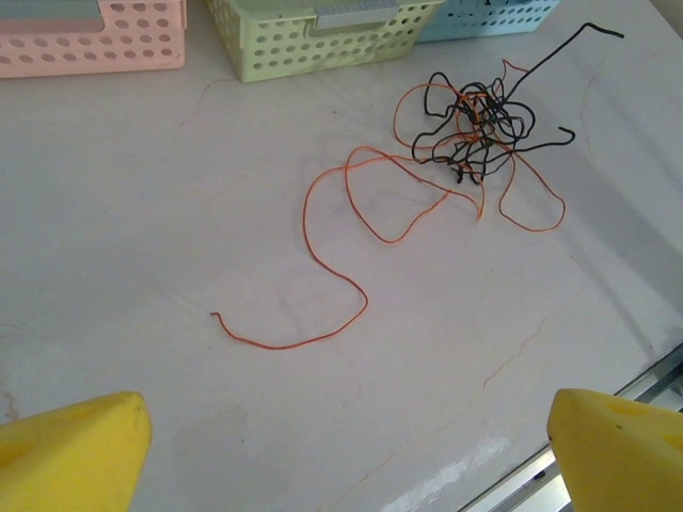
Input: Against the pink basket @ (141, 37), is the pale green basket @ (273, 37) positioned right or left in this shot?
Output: right
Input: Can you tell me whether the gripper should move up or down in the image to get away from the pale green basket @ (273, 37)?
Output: down
